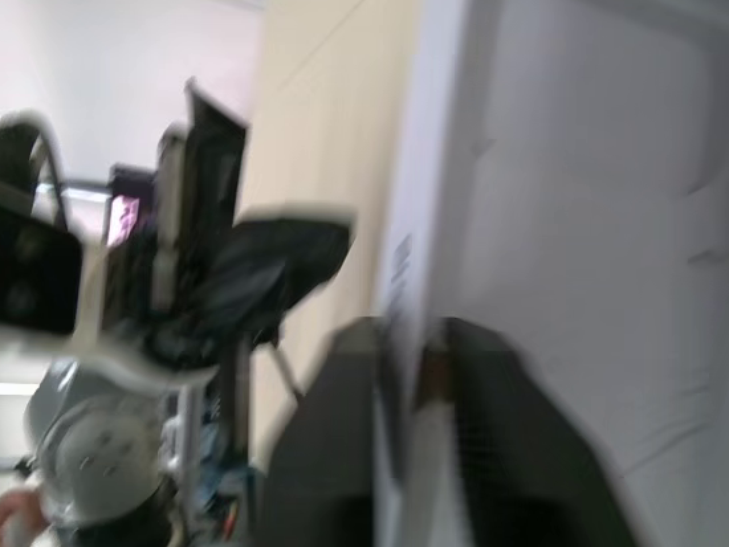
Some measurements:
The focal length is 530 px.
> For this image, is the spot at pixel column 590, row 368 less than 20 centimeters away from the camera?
Yes
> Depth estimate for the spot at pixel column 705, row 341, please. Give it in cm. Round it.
About 12 centimeters
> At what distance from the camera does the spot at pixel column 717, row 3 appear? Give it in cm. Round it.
About 12 centimeters
